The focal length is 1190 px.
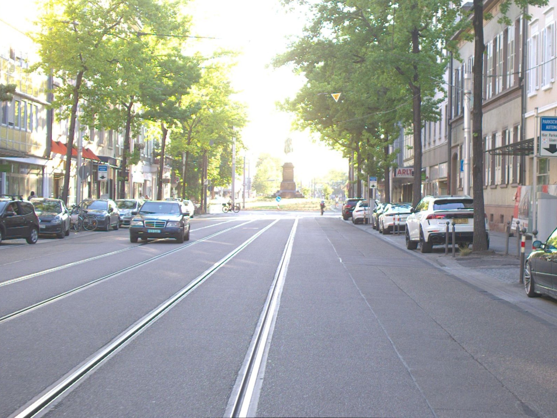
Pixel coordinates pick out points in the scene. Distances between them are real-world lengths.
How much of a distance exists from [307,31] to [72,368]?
4283cm

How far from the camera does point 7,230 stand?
121ft

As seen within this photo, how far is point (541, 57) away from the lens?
1853 inches

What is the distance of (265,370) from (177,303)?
631 centimetres

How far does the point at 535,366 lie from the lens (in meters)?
11.1

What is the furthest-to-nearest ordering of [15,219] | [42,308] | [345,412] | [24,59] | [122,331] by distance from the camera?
[24,59], [15,219], [42,308], [122,331], [345,412]

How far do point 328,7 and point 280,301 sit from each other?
33.8 metres

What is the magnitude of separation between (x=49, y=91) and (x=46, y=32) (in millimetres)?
14612

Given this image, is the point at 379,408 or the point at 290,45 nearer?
the point at 379,408

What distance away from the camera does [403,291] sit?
64.4 ft

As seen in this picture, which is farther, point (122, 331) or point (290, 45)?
point (290, 45)

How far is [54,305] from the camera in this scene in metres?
16.0

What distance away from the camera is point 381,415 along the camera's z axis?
27.2 feet

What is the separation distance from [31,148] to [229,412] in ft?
173

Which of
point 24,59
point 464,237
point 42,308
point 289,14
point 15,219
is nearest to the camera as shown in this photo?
point 42,308

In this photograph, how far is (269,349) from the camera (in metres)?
12.1

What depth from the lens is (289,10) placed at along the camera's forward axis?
49890 mm

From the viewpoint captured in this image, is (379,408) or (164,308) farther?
(164,308)

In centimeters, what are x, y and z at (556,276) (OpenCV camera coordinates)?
(433, 105, 1851)

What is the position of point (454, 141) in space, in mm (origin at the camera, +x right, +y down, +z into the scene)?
(11169, -4231, 75459)

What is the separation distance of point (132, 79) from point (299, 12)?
30.4 feet

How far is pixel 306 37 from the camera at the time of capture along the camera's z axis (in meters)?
52.1

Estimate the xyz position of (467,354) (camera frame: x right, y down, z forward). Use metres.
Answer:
(1.87, 1.43, 11.79)
